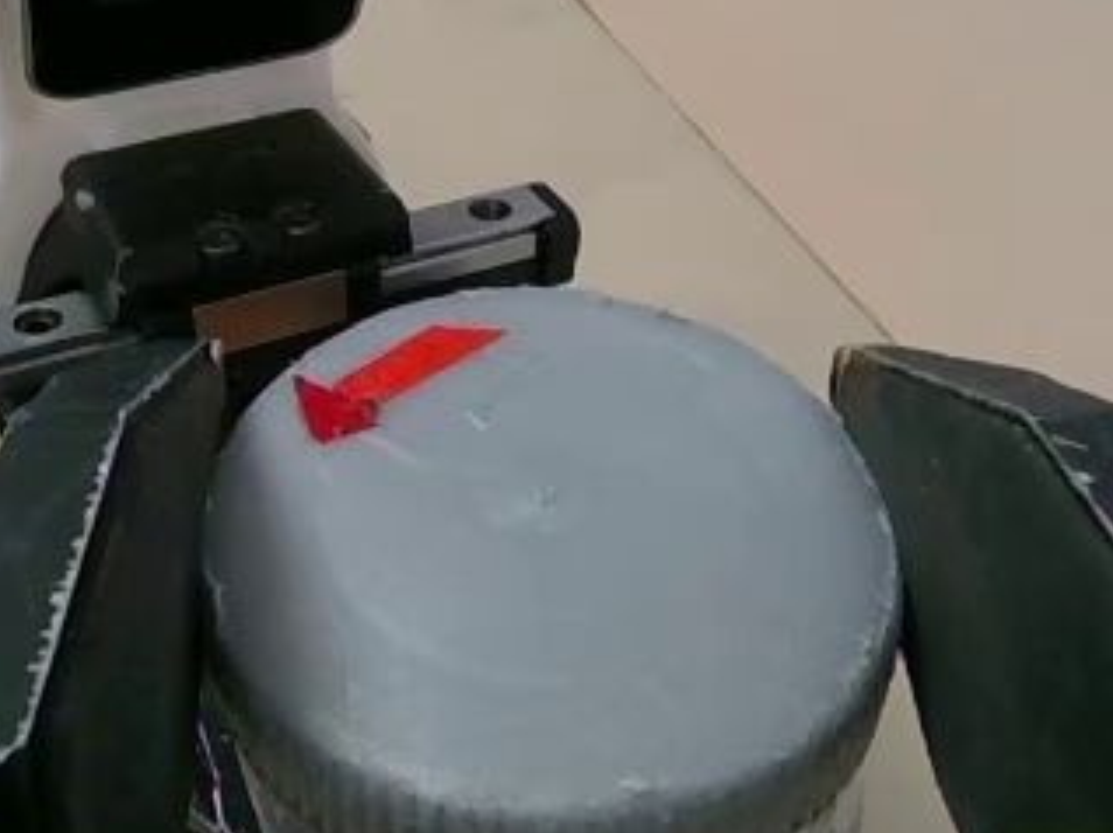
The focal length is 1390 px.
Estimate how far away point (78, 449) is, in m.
0.078
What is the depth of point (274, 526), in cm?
9.0
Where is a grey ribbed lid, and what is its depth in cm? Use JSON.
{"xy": [558, 628], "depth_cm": 8.1}
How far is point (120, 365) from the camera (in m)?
0.092
